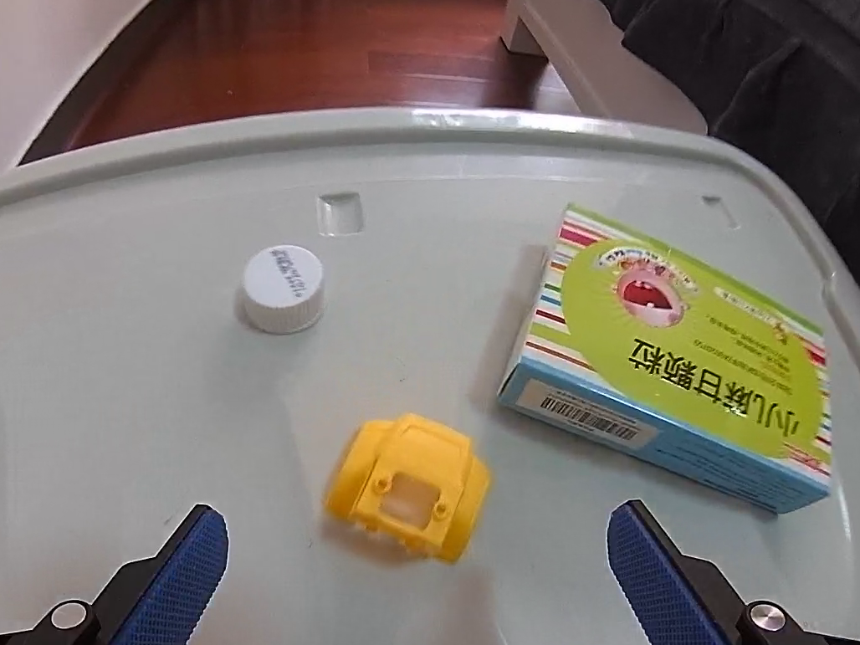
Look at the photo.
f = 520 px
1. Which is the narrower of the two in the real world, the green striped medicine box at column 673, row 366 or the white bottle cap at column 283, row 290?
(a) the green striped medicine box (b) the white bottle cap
b
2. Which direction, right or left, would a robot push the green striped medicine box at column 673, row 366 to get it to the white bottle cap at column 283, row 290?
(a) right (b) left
b
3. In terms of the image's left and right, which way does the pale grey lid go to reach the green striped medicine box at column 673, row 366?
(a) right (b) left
a
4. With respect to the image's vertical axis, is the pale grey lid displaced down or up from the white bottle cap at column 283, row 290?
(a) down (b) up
a
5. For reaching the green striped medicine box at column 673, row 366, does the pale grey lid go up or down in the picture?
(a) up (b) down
a
